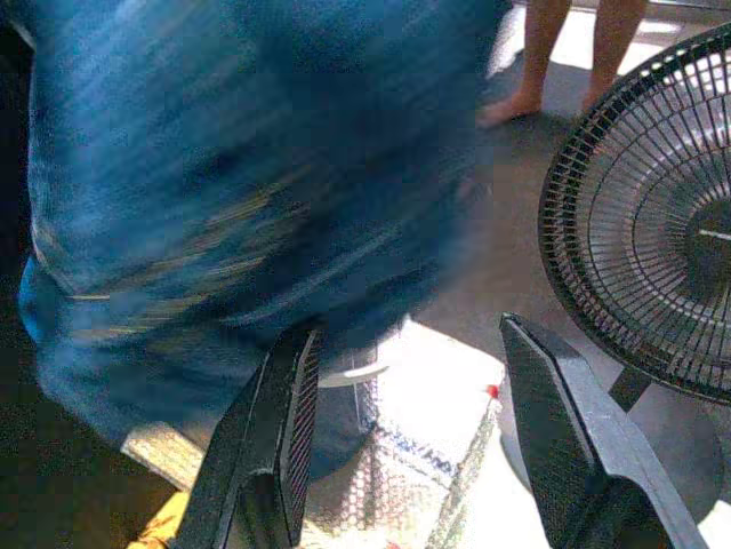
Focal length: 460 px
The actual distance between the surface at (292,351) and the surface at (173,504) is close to 0.751 meters.
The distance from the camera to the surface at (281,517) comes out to 0.073 meters.
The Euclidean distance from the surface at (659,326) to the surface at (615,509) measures 0.441 meters.
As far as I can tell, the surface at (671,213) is 0.394 meters from the camera.
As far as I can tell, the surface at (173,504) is 0.698 meters from the camera.
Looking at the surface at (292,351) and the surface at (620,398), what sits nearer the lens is the surface at (292,351).
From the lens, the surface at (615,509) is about 0.068 meters away.
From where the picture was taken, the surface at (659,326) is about 0.437 meters away.
